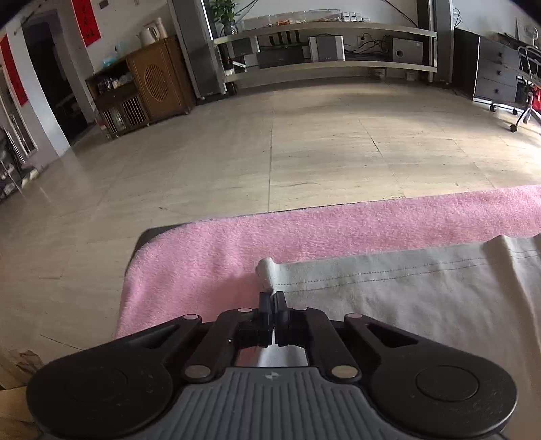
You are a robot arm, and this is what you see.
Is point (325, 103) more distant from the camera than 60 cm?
yes
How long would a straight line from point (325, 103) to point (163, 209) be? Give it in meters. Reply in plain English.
As the crow flies, point (325, 103) to point (163, 209) is 1.108 m.
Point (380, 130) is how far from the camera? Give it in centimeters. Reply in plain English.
Looking through the camera, point (380, 130) is about 104.6 cm away.
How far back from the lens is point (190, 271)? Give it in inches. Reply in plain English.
The distance from the camera to point (190, 271) is 7.7 in.
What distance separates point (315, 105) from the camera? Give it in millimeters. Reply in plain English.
The camera is separated from point (315, 105) by 1328 mm.
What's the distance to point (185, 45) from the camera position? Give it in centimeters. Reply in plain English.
Point (185, 45) has a depth from the camera of 132.1 cm.
